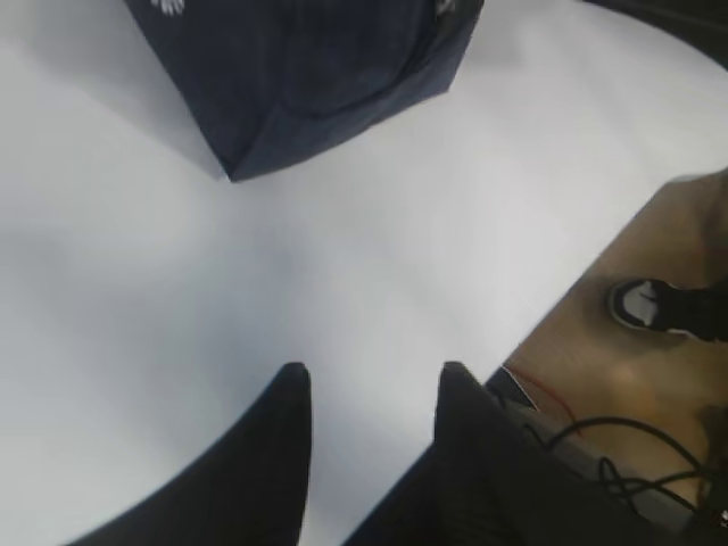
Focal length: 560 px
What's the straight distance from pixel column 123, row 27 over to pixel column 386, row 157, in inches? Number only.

5.6

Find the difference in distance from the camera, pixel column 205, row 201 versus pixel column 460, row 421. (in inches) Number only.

6.9

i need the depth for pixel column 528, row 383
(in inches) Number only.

45.2

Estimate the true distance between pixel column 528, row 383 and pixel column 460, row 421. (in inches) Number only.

44.4

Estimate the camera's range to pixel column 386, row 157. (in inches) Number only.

11.8

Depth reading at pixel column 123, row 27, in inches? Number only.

10.7

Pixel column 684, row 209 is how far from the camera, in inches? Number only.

53.0

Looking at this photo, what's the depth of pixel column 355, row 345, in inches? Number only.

10.9

